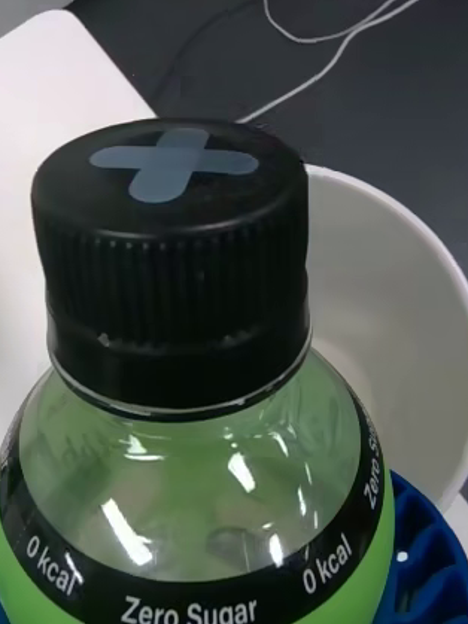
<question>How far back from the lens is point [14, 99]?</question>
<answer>0.66 m.</answer>
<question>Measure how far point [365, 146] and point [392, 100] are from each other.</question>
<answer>0.15 m</answer>
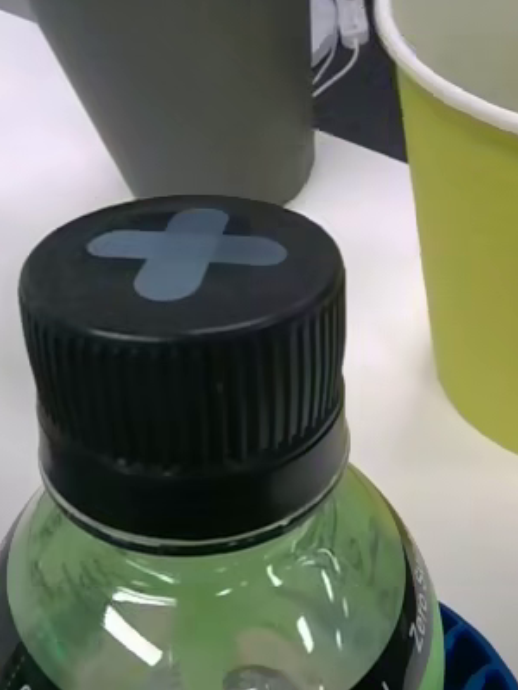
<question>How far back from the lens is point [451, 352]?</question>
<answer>0.37 m.</answer>
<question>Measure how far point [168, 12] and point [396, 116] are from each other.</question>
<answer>1.48 m</answer>
